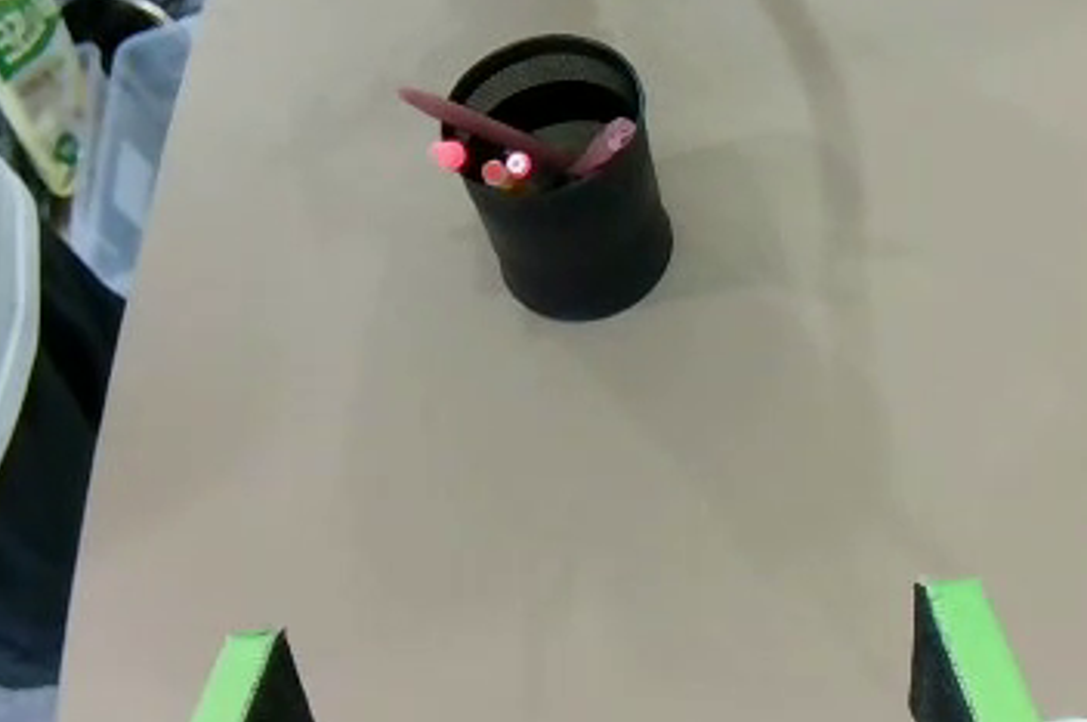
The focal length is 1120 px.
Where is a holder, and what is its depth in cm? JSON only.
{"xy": [588, 245], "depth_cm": 45.7}
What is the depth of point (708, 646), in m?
0.426
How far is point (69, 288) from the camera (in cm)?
79.2
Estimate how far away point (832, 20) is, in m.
0.569
